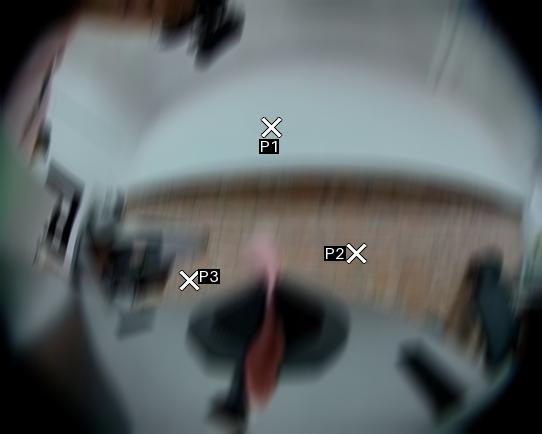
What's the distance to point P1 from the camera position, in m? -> 0.552 m
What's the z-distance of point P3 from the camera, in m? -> 0.607 m
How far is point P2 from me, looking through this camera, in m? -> 0.450 m
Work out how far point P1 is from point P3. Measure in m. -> 0.925 m
